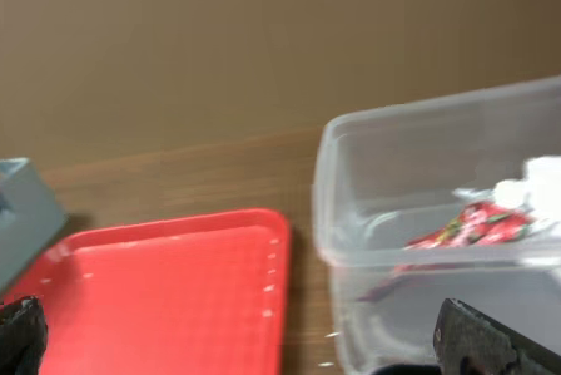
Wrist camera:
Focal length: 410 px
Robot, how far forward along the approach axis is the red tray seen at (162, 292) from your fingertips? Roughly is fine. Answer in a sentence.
The approach depth from the fingertips to the red tray seen at (162, 292) is about 23 cm.
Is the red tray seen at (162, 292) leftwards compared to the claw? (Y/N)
Y.
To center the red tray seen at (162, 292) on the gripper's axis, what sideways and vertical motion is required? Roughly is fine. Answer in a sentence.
Aligning the claw with the red tray seen at (162, 292) in the gripper's frame takes 7 cm to the left and 19 cm down.
